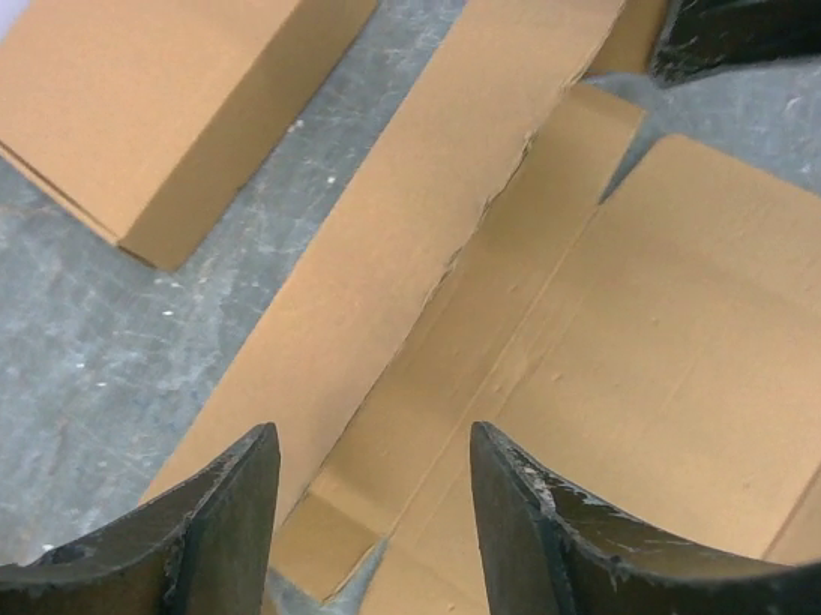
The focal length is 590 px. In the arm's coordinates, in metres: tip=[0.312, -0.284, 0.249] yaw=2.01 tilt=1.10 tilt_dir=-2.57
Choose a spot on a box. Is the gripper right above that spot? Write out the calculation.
Box: at (652, 330)
Where the gripper would land: (460, 459)
Gap right in the picture ≈ 0.119 m
Gap up in the picture ≈ 0.074 m
Picture right, in the arm's axes = (cos(yaw), sin(yaw)) = (cos(2.01), sin(2.01)) = (-0.425, 0.905)
Picture up, in the arm's axes = (-sin(yaw), cos(yaw)) = (-0.905, -0.425)
Move = gap right · picture right + gap up · picture up = 0.119 · (-0.425, 0.905) + 0.074 · (-0.905, -0.425) = (-0.118, 0.076) m
Target = tip + move = (0.312, -0.284) + (-0.118, 0.076) = (0.194, -0.208) m
Distance to move = √((-0.118)² + 0.076²) = 0.140 m
Lined up (within 0.02 m)? 0.140 ≥ 0.02, so no
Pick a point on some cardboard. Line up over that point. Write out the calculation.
Cardboard: at (141, 111)
Where the gripper would land: (460, 459)
Gap right in the picture ≈ -0.189 m
Gap up in the picture ≈ 0.225 m
Picture right, in the arm's axes = (cos(yaw), sin(yaw)) = (cos(2.01), sin(2.01)) = (-0.425, 0.905)
Picture up, in the arm's axes = (-sin(yaw), cos(yaw)) = (-0.905, -0.425)
Move = gap right · picture right + gap up · picture up = -0.189 · (-0.425, 0.905) + 0.225 · (-0.905, -0.425) = (-0.123, -0.267) m
Target = tip + move = (0.312, -0.284) + (-0.123, -0.267) = (0.189, -0.551) m
Distance to move = √((-0.123)² + (-0.267)²) = 0.294 m
Lined up before moving (within 0.02 m)? 0.294 ≥ 0.02, so no
